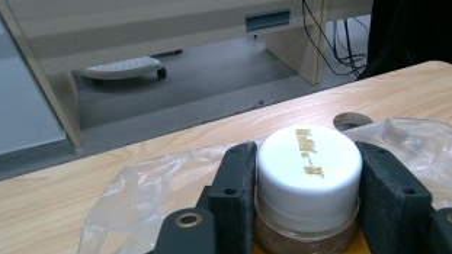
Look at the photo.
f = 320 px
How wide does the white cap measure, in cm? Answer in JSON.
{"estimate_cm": 2.4}
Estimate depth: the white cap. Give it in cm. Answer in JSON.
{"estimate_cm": 7.4}
